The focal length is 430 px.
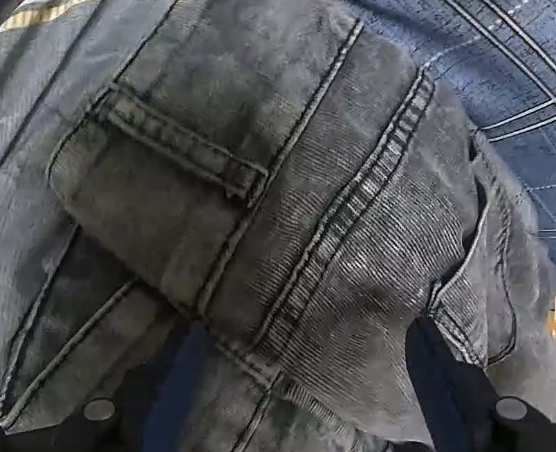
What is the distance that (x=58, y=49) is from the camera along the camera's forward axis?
13.9 centimetres

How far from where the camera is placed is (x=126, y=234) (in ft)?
0.441

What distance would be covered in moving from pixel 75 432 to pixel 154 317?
6.5 centimetres

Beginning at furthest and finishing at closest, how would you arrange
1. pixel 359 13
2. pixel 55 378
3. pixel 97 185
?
1. pixel 359 13
2. pixel 97 185
3. pixel 55 378

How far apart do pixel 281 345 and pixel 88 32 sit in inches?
5.59

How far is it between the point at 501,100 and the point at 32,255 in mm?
279

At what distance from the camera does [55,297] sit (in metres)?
0.123

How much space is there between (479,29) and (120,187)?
0.702 feet

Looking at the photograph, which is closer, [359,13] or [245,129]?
[245,129]

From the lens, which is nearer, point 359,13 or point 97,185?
point 97,185

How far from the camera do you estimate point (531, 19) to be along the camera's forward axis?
0.636 feet

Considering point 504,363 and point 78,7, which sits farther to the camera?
point 504,363

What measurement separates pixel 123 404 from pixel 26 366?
0.191 ft

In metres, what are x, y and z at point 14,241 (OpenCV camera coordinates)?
(-0.086, 0.006, 0.120)

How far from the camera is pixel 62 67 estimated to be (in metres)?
0.140

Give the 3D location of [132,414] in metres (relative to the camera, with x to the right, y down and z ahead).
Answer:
(-0.030, 0.038, 0.076)

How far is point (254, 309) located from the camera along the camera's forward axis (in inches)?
5.46

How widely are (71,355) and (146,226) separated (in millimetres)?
49

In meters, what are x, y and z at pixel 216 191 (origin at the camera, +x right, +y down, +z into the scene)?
(-0.021, -0.011, 0.141)

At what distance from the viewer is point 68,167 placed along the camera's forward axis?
0.133 meters

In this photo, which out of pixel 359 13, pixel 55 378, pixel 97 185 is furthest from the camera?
pixel 359 13

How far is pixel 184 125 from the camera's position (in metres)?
0.143

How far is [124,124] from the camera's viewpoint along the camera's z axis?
13.9 centimetres
